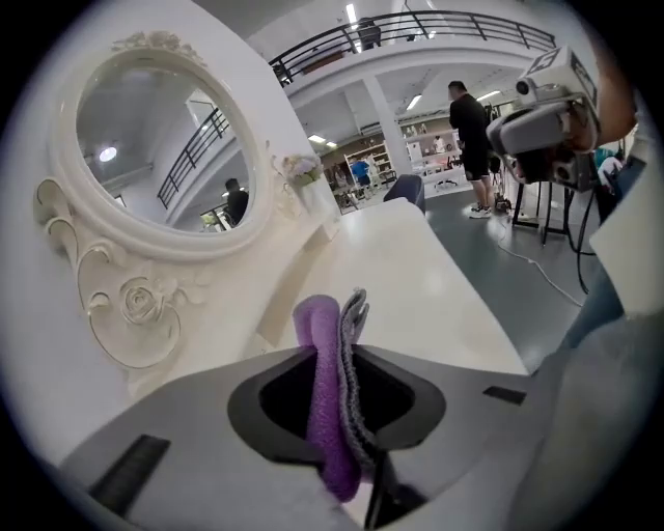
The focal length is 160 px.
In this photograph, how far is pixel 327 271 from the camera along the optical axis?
383 mm

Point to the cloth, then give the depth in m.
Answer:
(330, 399), 0.076 m

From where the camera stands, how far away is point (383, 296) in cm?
24.7

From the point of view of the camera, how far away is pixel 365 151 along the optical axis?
410.2cm

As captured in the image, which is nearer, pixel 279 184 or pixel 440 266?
pixel 440 266

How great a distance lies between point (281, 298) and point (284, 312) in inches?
2.20

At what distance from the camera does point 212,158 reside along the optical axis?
281.8cm

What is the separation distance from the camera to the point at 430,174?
3.077 metres

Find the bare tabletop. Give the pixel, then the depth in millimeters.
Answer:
(410, 275), 258 millimeters

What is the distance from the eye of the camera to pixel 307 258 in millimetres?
487

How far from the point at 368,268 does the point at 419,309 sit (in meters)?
0.146

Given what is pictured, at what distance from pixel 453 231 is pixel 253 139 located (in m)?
2.144

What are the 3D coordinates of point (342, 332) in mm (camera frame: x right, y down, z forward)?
(7, 47, 104)

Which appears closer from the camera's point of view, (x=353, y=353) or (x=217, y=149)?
(x=353, y=353)

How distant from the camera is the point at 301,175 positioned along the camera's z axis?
23.79 inches

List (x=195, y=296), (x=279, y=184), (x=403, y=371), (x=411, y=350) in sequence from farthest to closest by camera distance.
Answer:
(x=279, y=184) > (x=195, y=296) > (x=411, y=350) > (x=403, y=371)

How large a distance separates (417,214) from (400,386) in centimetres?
50.6

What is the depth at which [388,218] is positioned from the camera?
1.669 feet

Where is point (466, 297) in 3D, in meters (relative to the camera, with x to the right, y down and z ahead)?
(0.185, 0.043, 0.176)
